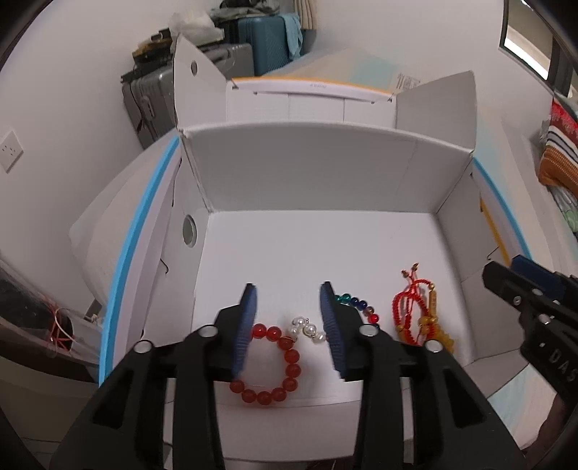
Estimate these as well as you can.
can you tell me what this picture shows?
a black gripper reaches over an open white box with a few beaded bracelets and a red and yellow item inside.
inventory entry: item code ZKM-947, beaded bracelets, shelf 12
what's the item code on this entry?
it's ZKM-947
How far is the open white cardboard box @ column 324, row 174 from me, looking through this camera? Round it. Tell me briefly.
Depth: 22cm.
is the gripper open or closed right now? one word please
open
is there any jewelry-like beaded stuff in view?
yes, there is
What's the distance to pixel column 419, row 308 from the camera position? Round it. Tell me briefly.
Pixel column 419, row 308 sits about 20cm away.
